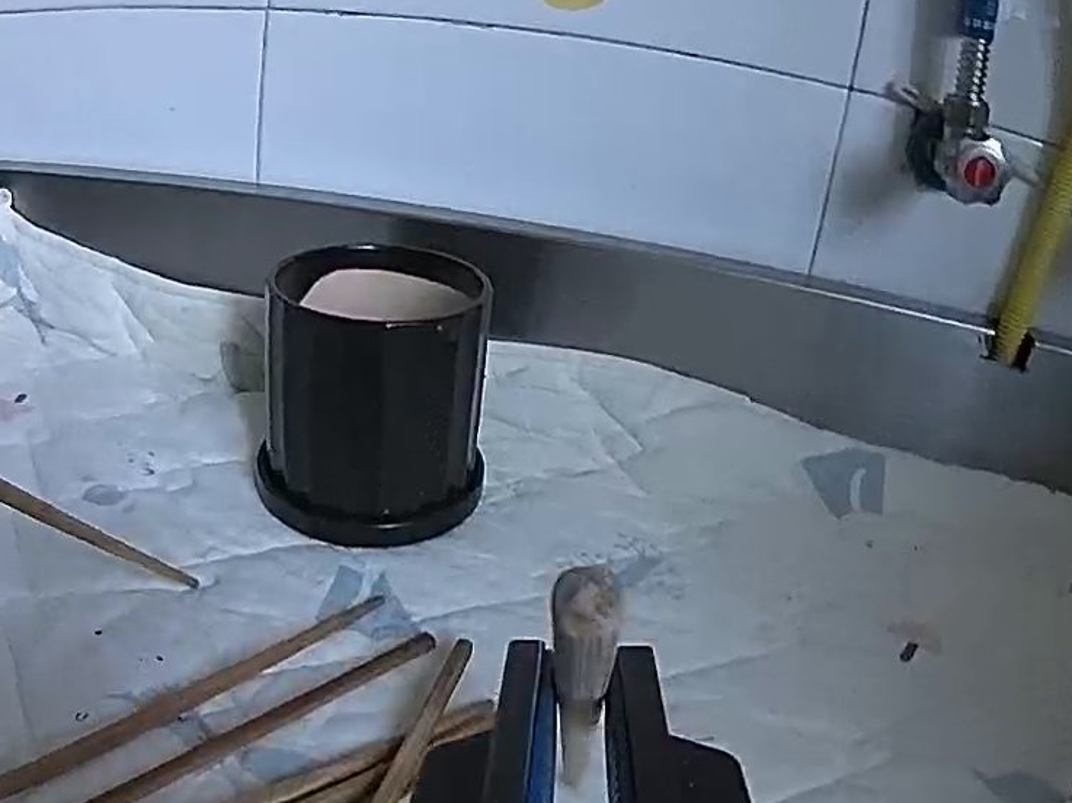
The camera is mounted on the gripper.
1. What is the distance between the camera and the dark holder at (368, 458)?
roughly 387 millimetres
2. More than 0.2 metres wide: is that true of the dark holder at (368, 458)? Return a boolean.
false
